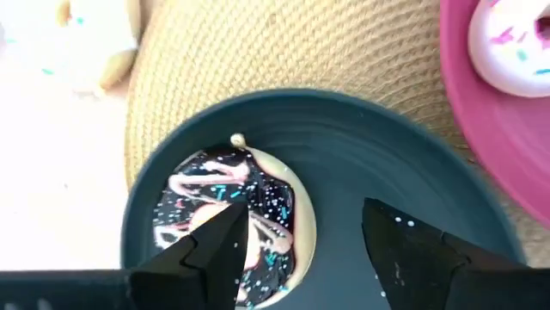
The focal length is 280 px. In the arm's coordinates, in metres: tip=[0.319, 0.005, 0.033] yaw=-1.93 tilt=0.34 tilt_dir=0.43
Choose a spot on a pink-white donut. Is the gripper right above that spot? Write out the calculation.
Pink-white donut: at (509, 35)
Going straight down, the gripper lands at: (315, 184)
Gap right in the picture ~ 0.081 m
Gap up in the picture ~ 0.069 m
Picture right, in the arm's axes = (cos(yaw), sin(yaw)) = (cos(-1.93), sin(-1.93)) = (-0.352, -0.936)
Picture up, in the arm's axes = (-sin(yaw), cos(yaw)) = (0.936, -0.352)
Move = gap right * picture right + gap up * picture up = 0.081 * (-0.352, -0.936) + 0.069 * (0.936, -0.352) = (0.036, -0.100) m
New position = tip + move = (0.319, 0.005) + (0.036, -0.100) = (0.355, -0.095) m
Distance to move = sqrt(0.036**2 + (-0.100)**2) = 0.106 m
Lined up (within 0.02 m)? 0.106 >= 0.02, so no
